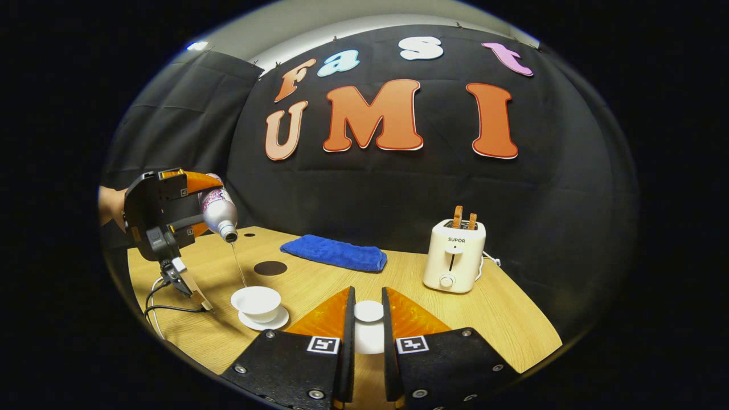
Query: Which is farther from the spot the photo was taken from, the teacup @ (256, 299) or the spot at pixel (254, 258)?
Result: The spot at pixel (254, 258), I'd say.
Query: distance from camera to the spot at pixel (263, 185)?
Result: The spot at pixel (263, 185) sits about 0.819 m away.
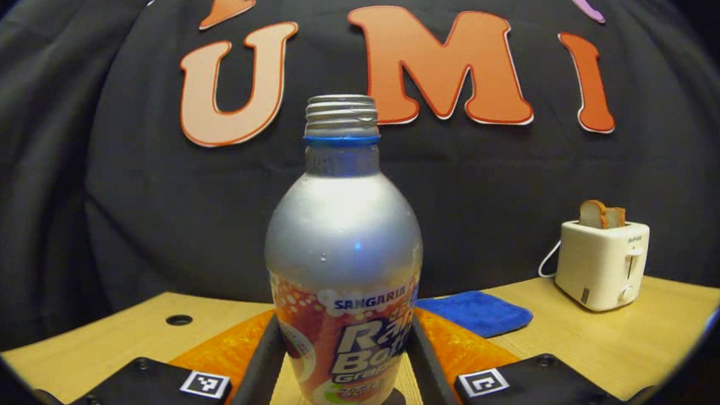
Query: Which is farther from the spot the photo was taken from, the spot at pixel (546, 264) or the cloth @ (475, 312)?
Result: The spot at pixel (546, 264), I'd say.
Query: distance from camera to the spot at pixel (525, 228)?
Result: The spot at pixel (525, 228) sits about 0.478 m away.
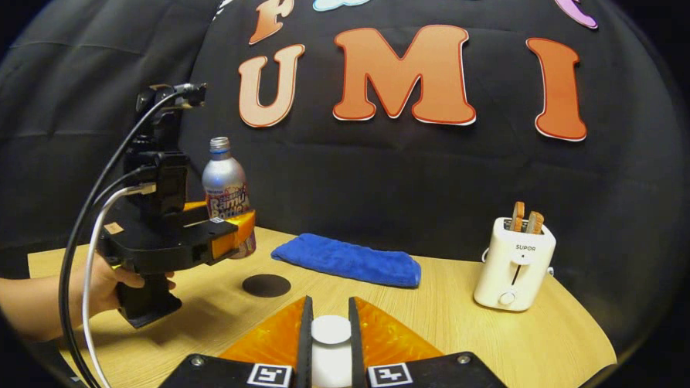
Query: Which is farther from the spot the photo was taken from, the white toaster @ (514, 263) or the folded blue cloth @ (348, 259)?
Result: The folded blue cloth, I'd say.
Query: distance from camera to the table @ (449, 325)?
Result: The table @ (449, 325) sits about 0.326 m away.
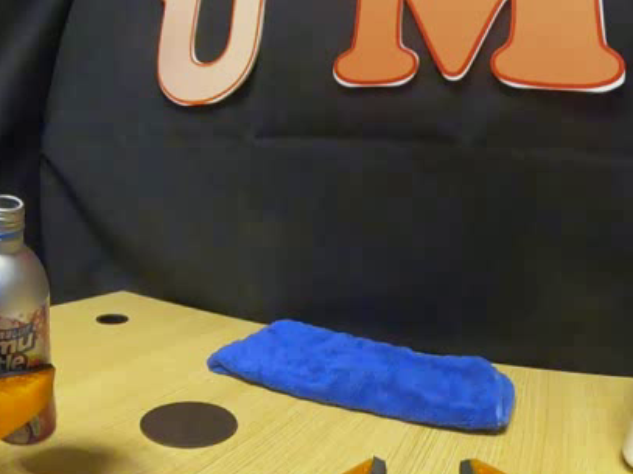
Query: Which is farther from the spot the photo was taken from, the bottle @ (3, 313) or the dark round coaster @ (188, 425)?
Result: The dark round coaster, I'd say.
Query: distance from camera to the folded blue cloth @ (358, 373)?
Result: The folded blue cloth @ (358, 373) sits about 0.547 m away.
